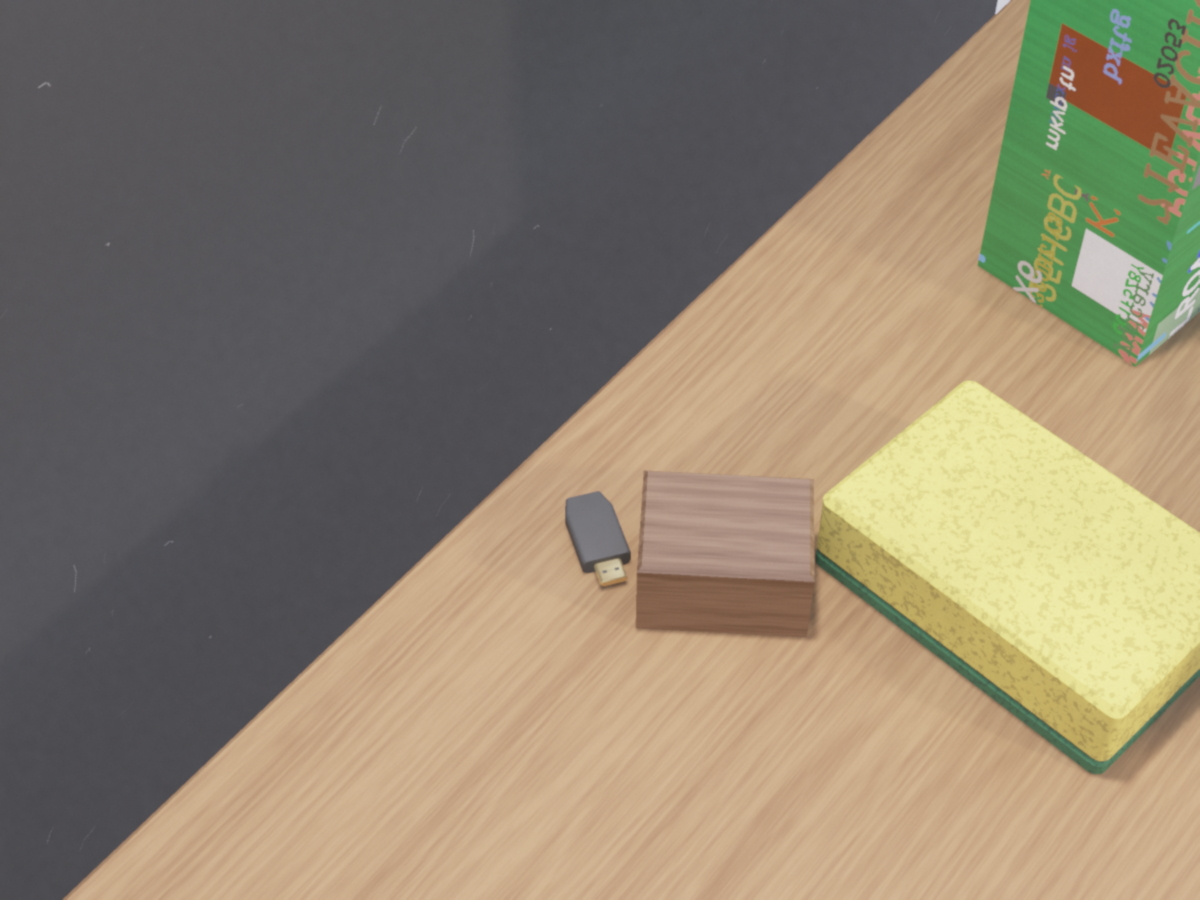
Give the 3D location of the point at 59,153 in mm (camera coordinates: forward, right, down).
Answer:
(538, -146, -80)

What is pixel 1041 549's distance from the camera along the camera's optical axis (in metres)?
0.547

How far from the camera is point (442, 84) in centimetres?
67.1

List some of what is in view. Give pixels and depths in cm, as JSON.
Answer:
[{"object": "plug", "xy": [597, 537], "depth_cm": 58.1}, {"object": "sponge", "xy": [1023, 571], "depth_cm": 54.2}]

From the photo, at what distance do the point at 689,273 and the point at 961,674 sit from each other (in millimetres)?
384

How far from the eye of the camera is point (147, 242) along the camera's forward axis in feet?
1.922

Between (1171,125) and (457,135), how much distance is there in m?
0.248

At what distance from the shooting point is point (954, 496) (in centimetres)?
55.9

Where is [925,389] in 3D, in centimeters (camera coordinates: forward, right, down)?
(62.7, 10.3, -1.9)

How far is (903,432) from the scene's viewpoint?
1.890ft

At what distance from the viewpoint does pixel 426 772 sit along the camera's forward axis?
1.762 feet

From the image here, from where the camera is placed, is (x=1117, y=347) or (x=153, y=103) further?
(x=1117, y=347)

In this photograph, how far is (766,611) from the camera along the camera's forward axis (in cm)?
55.6

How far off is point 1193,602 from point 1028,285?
0.488ft

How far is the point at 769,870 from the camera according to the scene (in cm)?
51.8

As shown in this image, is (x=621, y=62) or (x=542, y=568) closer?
(x=542, y=568)

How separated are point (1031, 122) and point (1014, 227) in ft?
0.139
